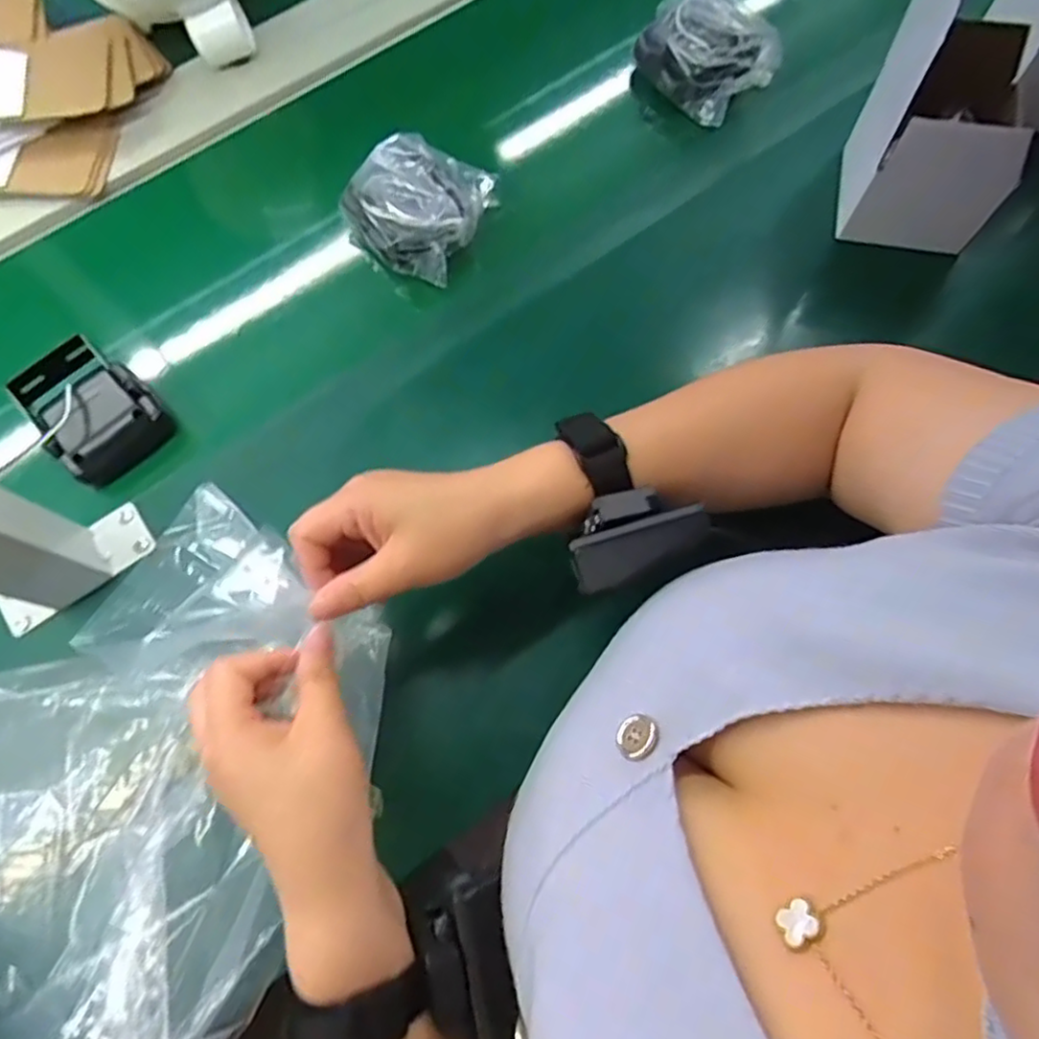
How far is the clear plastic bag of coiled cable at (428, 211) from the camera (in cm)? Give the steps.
Edges: (356, 170), (470, 242)
Physical span ≈ 10.0 cm
Span in the image = √((470 − 356)² + (242 − 170)²) = 135 px
Focal length ≈ 670 px
Distance = focal length × physical span / span in the image = 670 × 10.0 / 135 = 49.6 cm
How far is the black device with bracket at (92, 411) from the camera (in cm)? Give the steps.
Edges: (45, 354), (131, 469)
Physical span ≈ 10.0 cm
Span in the image = √((131 − 45)² + (469 − 354)²) = 144 px
Distance = focal length × physical span / span in the image = 670 × 10.0 / 144 = 46.5 cm
